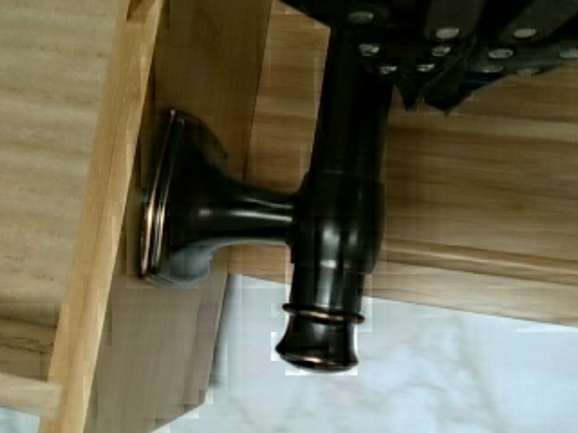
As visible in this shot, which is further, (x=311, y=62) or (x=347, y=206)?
(x=311, y=62)

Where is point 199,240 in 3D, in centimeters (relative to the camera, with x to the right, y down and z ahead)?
(-2.4, 0.7, 15.2)

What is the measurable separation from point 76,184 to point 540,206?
0.191 meters

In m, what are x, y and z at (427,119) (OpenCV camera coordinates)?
(0.055, -0.038, 0.219)

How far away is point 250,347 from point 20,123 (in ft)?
0.469

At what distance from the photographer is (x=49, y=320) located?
24.2 cm

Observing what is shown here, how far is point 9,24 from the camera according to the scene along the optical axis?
26.1cm

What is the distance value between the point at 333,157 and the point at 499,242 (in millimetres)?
94

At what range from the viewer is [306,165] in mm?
227

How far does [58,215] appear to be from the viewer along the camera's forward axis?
247mm

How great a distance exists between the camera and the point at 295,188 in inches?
8.94

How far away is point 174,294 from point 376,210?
0.237ft

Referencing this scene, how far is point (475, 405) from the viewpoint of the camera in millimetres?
219

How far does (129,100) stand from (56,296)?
13.2 centimetres

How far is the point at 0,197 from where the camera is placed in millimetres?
254

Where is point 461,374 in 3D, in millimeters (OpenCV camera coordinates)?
(69, 63, 221)

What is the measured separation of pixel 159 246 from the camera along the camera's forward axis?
0.489 ft

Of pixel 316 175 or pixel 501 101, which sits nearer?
pixel 316 175

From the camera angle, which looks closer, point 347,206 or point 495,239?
point 347,206

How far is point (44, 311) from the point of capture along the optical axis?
0.243m

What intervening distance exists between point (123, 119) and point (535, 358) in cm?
17.4
